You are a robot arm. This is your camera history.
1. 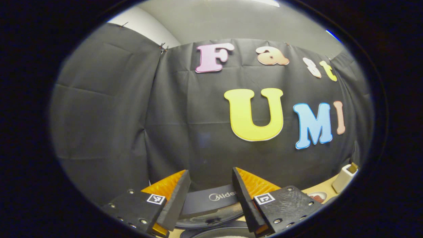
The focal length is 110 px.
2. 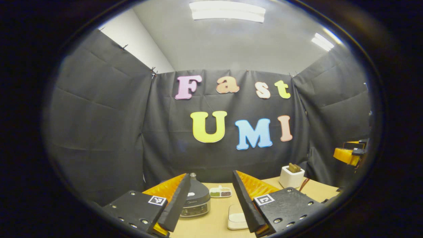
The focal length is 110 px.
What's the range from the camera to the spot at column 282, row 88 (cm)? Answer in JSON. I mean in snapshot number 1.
{"result_cm": 54.9}
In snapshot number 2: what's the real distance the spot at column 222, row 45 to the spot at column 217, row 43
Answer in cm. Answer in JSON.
{"result_cm": 11.2}
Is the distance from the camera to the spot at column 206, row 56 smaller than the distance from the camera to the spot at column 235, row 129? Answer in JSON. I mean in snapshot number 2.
{"result": false}
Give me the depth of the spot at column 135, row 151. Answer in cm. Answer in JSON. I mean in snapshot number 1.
{"result_cm": 52.6}
